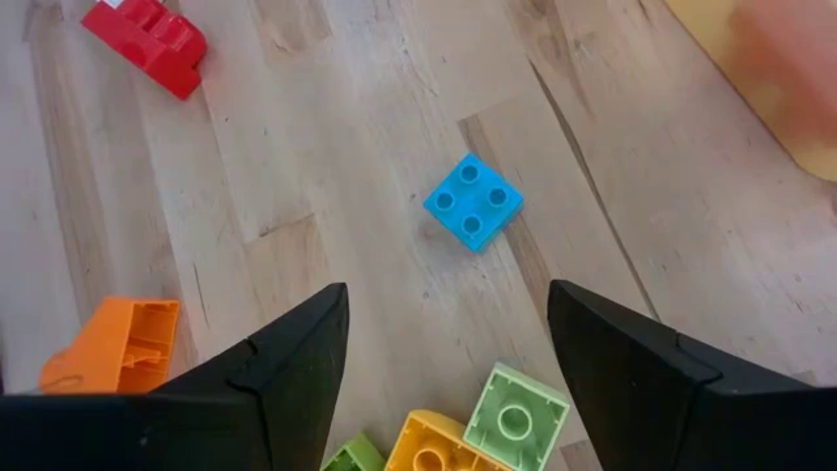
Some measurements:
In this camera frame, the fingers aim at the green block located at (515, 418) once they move down.
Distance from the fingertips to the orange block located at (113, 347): nineteen centimetres.
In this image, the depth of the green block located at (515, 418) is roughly seventeen centimetres.
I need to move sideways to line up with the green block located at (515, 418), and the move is three centimetres to the right.
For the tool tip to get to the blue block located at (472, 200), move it one centimetre to the right, zero centimetres up and eight centimetres forward.
